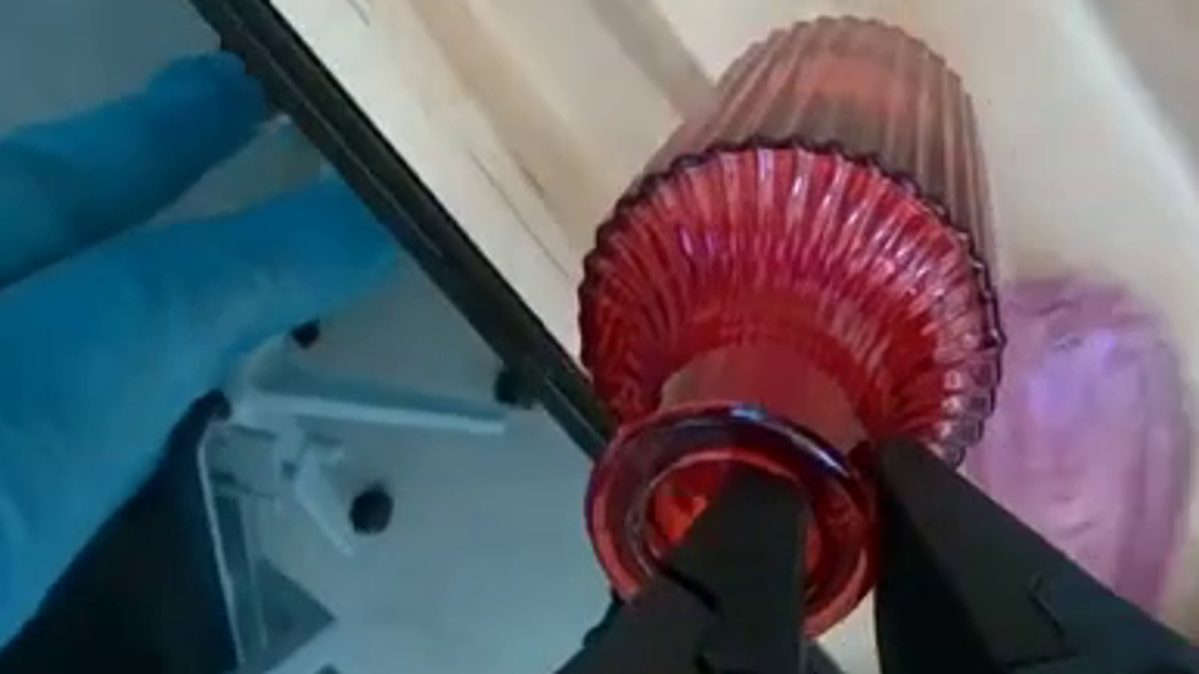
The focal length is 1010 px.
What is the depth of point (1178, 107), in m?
0.244
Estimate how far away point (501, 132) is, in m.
0.295
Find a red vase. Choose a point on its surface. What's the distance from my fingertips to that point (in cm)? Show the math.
Where the fingertips would meet: pixel (836, 485), depth ≈ 10.9 cm
Red vase: pixel (790, 324), depth ≈ 11.6 cm
Ahead = object depth − fingertip depth = 11.6 − 10.9 = 0.7 cm
Right of the fingertips ≈ -0.5 cm
Down from the fingertips ≈ -1.7 cm
Total distance = √(ahead² + right² + down²) = √(0.7² + (-0.5)² + (-1.7)²) = 1.9 cm
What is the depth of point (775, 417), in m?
0.098
